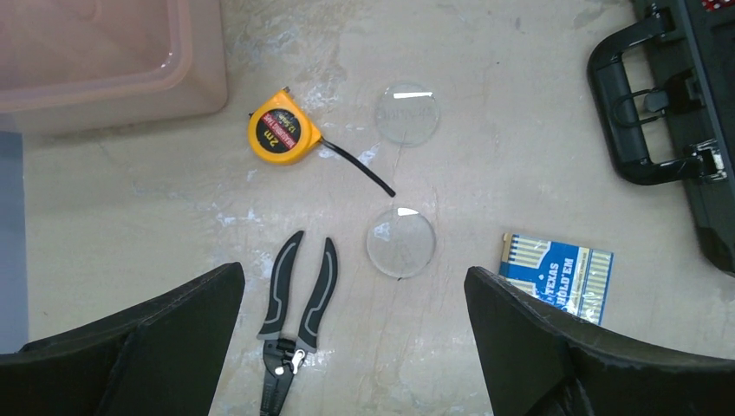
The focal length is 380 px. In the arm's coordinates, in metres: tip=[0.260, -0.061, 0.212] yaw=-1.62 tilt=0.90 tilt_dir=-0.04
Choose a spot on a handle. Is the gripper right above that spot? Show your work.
Handle: at (322, 292)
Going straight down, the gripper lands at: (365, 248)
Error right in the picture ≈ -0.037 m
Error up in the picture ≈ -0.039 m
Picture right, in the arm's axes = (cos(yaw), sin(yaw)) = (cos(-1.62), sin(-1.62)) = (-0.049, -0.999)
Picture up, in the arm's axes = (-sin(yaw), cos(yaw)) = (0.999, -0.049)
Move = error right * picture right + error up * picture up = -0.037 * (-0.049, -0.999) + (-0.039) * (0.999, -0.049) = (-0.037, 0.039) m
Goal = tip + move = (0.260, -0.061) + (-0.037, 0.039) = (0.223, -0.022) m
Length of the move = sqrt((-0.037)^2 + 0.039^2) = 0.054 m
Lined up (within 0.02 m)? 0.054 >= 0.02, so no
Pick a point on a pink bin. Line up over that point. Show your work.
Pink bin: at (111, 62)
Going straight down, the gripper lands at: (365, 248)
Error right in the picture ≈ -0.144 m
Error up in the picture ≈ 0.112 m
Picture right, in the arm's axes = (cos(yaw), sin(yaw)) = (cos(-1.62), sin(-1.62)) = (-0.049, -0.999)
Picture up, in the arm's axes = (-sin(yaw), cos(yaw)) = (0.999, -0.049)
Move = error right * picture right + error up * picture up = -0.144 * (-0.049, -0.999) + 0.112 * (0.999, -0.049) = (0.119, 0.138) m
Goal = tip + move = (0.260, -0.061) + (0.119, 0.138) = (0.379, 0.077) m
Length of the move = sqrt(0.119^2 + 0.138^2) = 0.182 m
Already lined up (within 0.02 m)? 0.182 >= 0.02, so no
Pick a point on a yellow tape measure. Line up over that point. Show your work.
Yellow tape measure: at (284, 136)
Going straight down, the gripper lands at: (365, 248)
Error right in the picture ≈ -0.071 m
Error up in the picture ≈ 0.100 m
Picture right, in the arm's axes = (cos(yaw), sin(yaw)) = (cos(-1.62), sin(-1.62)) = (-0.049, -0.999)
Picture up, in the arm's axes = (-sin(yaw), cos(yaw)) = (0.999, -0.049)
Move = error right * picture right + error up * picture up = -0.071 * (-0.049, -0.999) + 0.100 * (0.999, -0.049) = (0.103, 0.066) m
Goal = tip + move = (0.260, -0.061) + (0.103, 0.066) = (0.363, 0.005) m
Length of the move = sqrt(0.103^2 + 0.066^2) = 0.122 m
Already lined up (within 0.02 m)? 0.122 >= 0.02, so no
